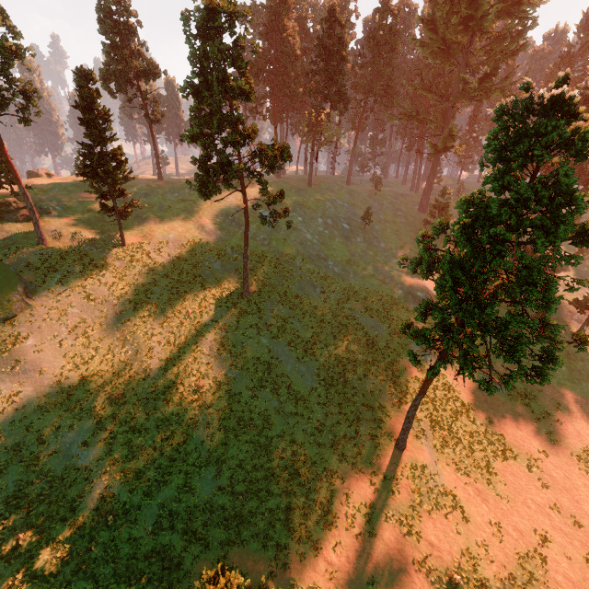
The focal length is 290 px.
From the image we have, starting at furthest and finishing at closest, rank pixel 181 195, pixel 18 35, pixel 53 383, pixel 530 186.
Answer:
pixel 181 195
pixel 18 35
pixel 53 383
pixel 530 186

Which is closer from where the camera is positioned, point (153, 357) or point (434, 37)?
point (153, 357)

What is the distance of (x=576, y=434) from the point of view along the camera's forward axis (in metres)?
26.1

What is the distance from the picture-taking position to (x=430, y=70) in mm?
57312

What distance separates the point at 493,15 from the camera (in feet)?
133

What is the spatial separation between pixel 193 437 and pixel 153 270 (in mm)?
18503

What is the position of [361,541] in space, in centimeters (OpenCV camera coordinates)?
(434, 1609, 1917)

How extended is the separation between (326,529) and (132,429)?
50.2ft

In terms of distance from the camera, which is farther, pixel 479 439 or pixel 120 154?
pixel 120 154

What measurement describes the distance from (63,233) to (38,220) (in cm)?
341

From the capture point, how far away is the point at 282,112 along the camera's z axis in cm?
6288

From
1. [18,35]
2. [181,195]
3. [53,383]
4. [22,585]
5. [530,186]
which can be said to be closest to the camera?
[530,186]

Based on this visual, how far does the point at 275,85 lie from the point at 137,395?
57.5m

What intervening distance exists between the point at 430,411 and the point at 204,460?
19.8 meters

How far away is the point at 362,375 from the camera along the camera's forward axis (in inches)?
1138

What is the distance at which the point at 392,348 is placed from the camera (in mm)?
32469

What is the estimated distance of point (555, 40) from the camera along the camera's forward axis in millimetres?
73688

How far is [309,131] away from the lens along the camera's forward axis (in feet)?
167

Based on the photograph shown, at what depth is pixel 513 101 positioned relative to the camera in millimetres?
11250

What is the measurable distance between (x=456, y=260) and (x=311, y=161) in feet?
140

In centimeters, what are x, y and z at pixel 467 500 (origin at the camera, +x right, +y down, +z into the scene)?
(1270, 1506, 2156)

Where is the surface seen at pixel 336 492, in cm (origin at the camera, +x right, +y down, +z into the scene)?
(305, 1446, 2147)

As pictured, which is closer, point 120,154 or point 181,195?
point 120,154
